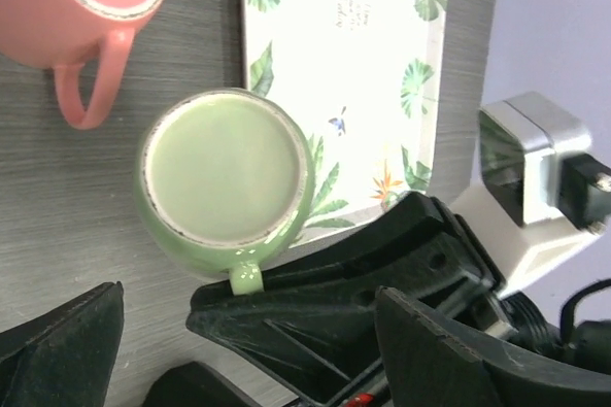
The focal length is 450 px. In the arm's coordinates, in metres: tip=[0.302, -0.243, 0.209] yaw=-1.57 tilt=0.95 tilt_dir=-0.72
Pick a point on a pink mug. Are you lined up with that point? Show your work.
Pink mug: pixel (54, 27)
Going straight down, the gripper lands at: (49, 219)
Error right in the picture ≈ -0.015 m
Error up in the picture ≈ 0.101 m
Picture right, in the arm's axes = (cos(yaw), sin(yaw)) = (cos(-1.57), sin(-1.57)) = (0.001, -1.000)
Picture up, in the arm's axes = (-sin(yaw), cos(yaw)) = (1.000, 0.001)
Move = error right × picture right + error up × picture up = -0.015 × (0.001, -1.000) + 0.101 × (1.000, 0.001) = (0.101, 0.015) m
New position = tip + move = (0.302, -0.243) + (0.101, 0.015) = (0.403, -0.228) m
Length of the move = √(0.101² + 0.015²) = 0.102 m
Lined up (within 0.02 m)? 0.102 ≥ 0.02, so no
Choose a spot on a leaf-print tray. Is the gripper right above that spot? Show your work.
Leaf-print tray: pixel (341, 44)
Going straight down, the gripper lands at: (49, 219)
Error right in the picture ≈ 0.279 m
Error up in the picture ≈ 0.141 m
Picture right, in the arm's axes = (cos(yaw), sin(yaw)) = (cos(-1.57), sin(-1.57)) = (0.001, -1.000)
Picture up, in the arm's axes = (-sin(yaw), cos(yaw)) = (1.000, 0.001)
Move = error right × picture right + error up × picture up = 0.279 × (0.001, -1.000) + 0.141 × (1.000, 0.001) = (0.141, -0.279) m
New position = tip + move = (0.302, -0.243) + (0.141, -0.279) = (0.443, -0.522) m
Length of the move = √(0.141² + (-0.279)²) = 0.313 m
Lined up (within 0.02 m)? 0.313 ≥ 0.02, so no
